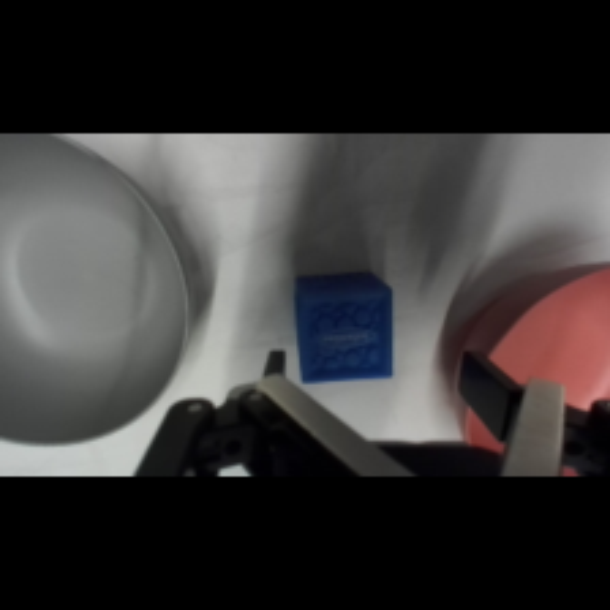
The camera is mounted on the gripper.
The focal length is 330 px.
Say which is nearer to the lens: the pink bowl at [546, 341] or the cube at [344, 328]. The cube
